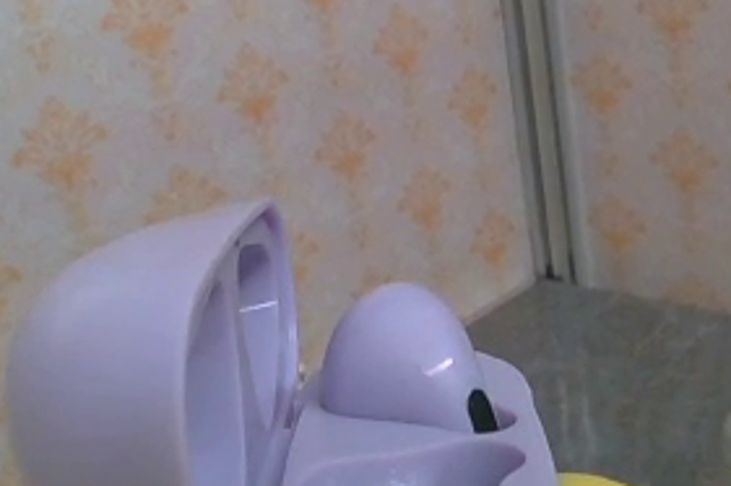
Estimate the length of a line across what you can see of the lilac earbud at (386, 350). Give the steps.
Real size: about 1.2 cm
Opposite edges: (330, 344), (477, 362)
Size in the image = sqrt((477 - 330)^2 + (362 - 344)^2) = 148 px
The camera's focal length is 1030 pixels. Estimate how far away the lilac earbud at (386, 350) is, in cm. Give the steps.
Distance from the camera = focal length * real size / size in the image = 1030 * 1.2 / 148 = 8.4 cm
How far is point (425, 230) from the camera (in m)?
0.813
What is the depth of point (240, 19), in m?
0.673
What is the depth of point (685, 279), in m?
0.845
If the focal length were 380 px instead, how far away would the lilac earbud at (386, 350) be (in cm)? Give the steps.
Distance from the camera = focal length * real size / size in the image = 380 * 1.2 / 148 = 3.1 cm
